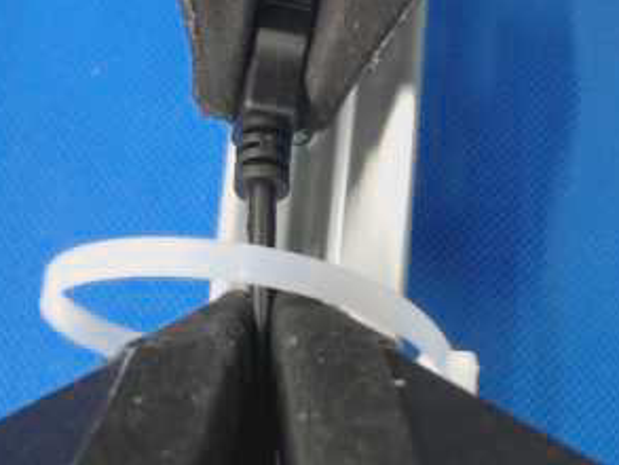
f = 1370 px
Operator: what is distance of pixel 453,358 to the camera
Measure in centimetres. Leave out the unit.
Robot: 19.2
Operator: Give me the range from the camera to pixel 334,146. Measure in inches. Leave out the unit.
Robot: 8.8
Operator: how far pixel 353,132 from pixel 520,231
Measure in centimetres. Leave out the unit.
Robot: 4.0
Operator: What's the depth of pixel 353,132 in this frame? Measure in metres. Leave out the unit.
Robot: 0.225
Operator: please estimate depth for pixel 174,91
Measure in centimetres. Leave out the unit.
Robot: 25.4
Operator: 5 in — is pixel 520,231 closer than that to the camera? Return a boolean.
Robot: False
